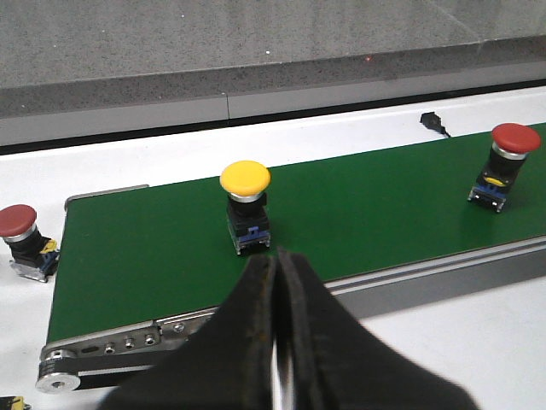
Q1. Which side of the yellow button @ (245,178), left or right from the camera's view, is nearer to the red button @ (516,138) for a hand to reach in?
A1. right

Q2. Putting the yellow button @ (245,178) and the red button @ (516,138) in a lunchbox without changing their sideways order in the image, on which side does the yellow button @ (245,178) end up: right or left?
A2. left

